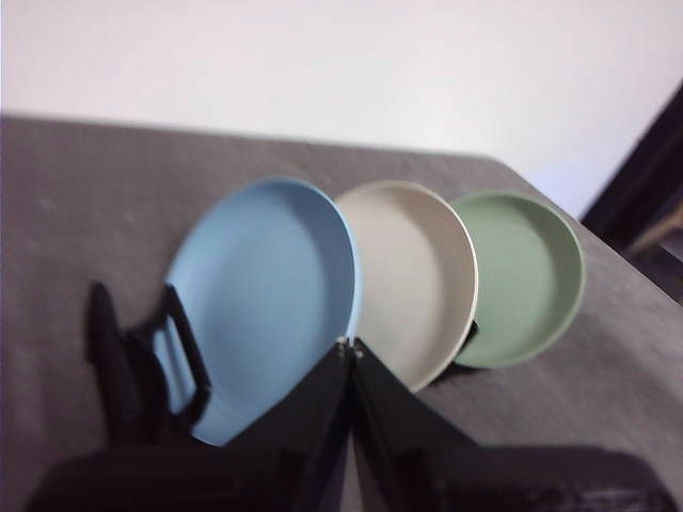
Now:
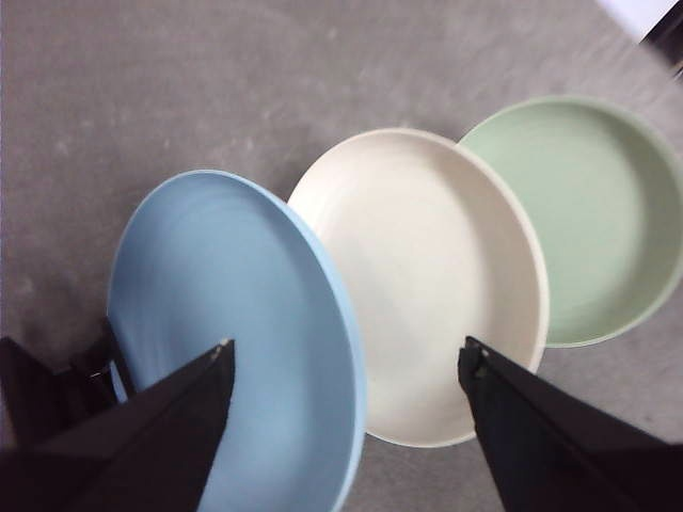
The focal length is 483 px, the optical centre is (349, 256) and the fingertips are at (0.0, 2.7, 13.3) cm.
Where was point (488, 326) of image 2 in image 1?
[442, 313]
